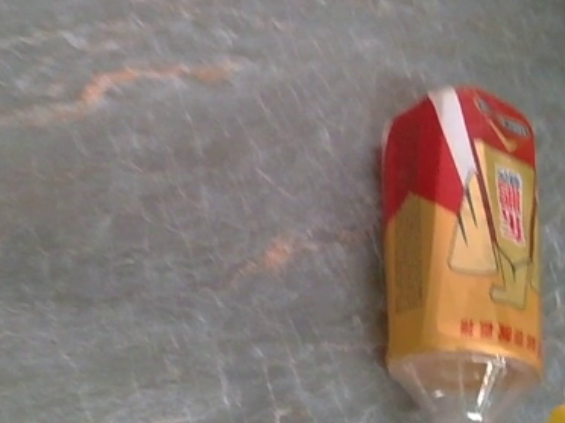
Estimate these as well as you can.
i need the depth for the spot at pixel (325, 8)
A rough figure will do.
Around 37 cm
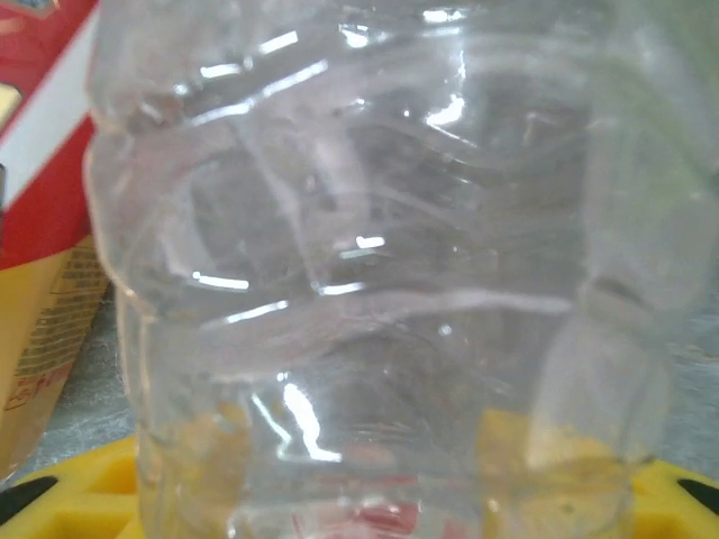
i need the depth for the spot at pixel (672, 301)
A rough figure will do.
Around 17 cm
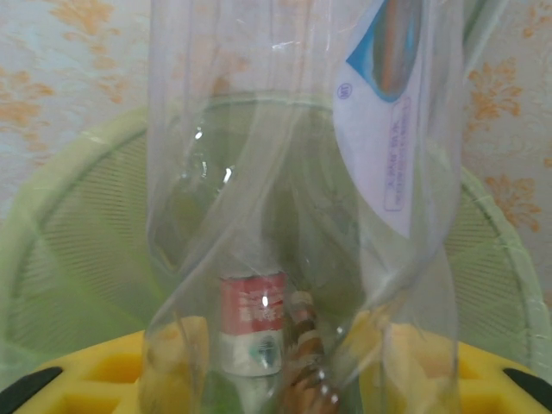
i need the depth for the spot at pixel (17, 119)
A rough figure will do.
Around 25 cm
